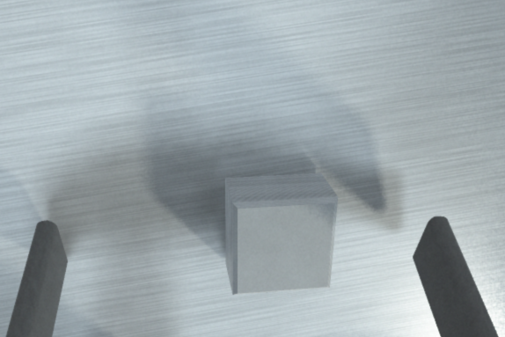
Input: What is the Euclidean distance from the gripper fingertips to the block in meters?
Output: 0.013 m
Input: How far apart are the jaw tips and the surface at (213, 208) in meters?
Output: 0.011 m
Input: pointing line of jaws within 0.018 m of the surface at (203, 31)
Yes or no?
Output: No
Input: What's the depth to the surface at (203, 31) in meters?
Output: 0.117 m
